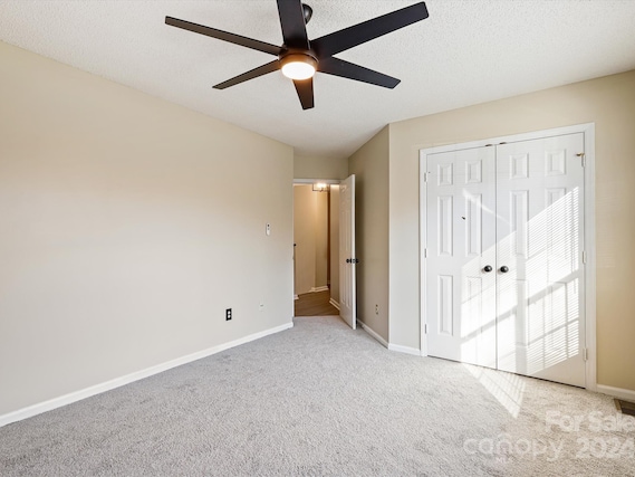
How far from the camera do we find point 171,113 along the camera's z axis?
2914mm

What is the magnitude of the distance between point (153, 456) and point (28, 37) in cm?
271

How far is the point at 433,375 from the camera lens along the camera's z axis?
111 inches

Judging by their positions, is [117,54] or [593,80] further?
[593,80]

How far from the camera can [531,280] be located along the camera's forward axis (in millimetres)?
2797

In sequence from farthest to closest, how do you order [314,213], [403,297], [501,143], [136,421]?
[314,213] > [403,297] > [501,143] > [136,421]

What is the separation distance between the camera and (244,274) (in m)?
3.71

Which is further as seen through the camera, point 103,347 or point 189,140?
point 189,140

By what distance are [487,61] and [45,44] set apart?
305 centimetres

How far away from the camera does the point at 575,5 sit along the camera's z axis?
1758 mm

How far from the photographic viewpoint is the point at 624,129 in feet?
8.15

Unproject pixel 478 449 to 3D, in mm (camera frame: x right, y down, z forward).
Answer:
(926, 1222, 1849)

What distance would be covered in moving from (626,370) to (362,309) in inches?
102

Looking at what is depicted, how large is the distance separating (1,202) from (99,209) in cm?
57

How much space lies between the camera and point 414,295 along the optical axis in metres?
3.36

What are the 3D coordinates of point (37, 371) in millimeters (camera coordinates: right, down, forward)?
(-1965, 931, 2092)

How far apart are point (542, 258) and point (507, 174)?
79 cm

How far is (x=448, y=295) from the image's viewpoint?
3.18 m

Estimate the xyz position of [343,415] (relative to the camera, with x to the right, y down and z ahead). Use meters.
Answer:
(0.17, 1.23, 2.18)

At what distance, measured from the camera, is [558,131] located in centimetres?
268

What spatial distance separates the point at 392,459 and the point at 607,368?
201 cm

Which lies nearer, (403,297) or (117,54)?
(117,54)

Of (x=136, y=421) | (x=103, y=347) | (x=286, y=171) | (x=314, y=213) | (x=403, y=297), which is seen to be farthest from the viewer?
(x=314, y=213)
